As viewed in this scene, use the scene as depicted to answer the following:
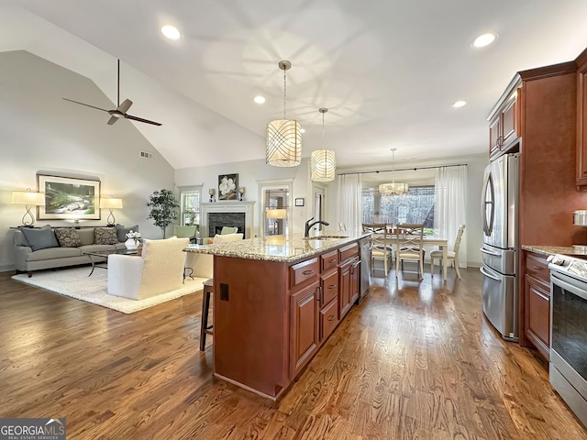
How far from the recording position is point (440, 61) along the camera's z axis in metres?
2.55

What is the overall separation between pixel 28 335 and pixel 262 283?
253 cm

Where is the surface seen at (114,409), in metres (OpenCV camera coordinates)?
(-1.05, 1.11, 1.48)

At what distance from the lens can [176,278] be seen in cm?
370

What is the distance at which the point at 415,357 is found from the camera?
2068 mm

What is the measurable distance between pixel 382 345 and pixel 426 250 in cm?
475

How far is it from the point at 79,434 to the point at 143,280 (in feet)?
7.17

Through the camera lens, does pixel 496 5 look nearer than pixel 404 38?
Yes

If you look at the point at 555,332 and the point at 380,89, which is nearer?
the point at 555,332

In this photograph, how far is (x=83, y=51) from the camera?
4.62 m

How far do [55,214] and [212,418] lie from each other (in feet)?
22.1

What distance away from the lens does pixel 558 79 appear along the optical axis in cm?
216

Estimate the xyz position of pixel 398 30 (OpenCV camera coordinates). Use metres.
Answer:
(0.90, -1.63, 2.17)

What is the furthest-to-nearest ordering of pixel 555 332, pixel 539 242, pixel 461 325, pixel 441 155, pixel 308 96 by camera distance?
pixel 441 155, pixel 308 96, pixel 461 325, pixel 539 242, pixel 555 332

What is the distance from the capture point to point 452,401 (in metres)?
1.56

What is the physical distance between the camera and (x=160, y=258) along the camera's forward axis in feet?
11.2

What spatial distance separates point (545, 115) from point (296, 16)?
2.30 metres

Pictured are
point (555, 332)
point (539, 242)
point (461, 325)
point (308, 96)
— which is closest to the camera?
point (555, 332)

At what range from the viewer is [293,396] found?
5.28ft

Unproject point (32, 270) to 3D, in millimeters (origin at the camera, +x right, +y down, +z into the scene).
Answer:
(-4757, 928, 4602)

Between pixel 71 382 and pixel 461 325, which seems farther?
pixel 461 325

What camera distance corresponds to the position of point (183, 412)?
1468 mm

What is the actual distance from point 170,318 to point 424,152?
5.86 meters
